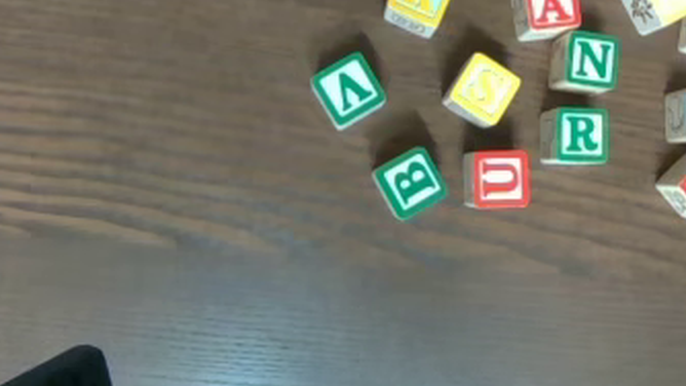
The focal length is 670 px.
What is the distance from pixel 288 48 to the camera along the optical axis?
0.381 meters

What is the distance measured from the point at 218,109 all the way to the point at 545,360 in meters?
0.236

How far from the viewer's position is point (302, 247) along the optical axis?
1.257 ft

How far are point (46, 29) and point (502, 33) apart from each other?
0.254 metres

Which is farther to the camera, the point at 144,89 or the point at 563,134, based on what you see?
the point at 144,89

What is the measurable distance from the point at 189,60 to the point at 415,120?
13.0 cm

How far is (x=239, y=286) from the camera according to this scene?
38.4cm

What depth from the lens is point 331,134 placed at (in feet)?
1.253

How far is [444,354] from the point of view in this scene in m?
0.385

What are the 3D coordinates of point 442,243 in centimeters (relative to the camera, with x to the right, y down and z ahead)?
(5.8, 2.9, 38.4)

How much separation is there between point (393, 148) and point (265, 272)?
0.324 feet

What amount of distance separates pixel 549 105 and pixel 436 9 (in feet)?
0.301

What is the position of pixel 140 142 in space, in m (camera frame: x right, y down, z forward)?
(-0.109, -0.028, 0.382)

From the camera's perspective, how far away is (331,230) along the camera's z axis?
38.3 centimetres

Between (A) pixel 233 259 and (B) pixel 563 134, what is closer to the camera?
(B) pixel 563 134

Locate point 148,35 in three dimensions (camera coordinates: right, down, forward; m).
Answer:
(-0.106, -0.087, 0.380)

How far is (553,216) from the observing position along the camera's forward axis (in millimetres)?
384

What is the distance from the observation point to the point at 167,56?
381mm

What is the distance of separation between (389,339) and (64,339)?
0.572 ft

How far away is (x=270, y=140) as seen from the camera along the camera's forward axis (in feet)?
1.253

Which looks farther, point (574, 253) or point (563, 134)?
point (574, 253)
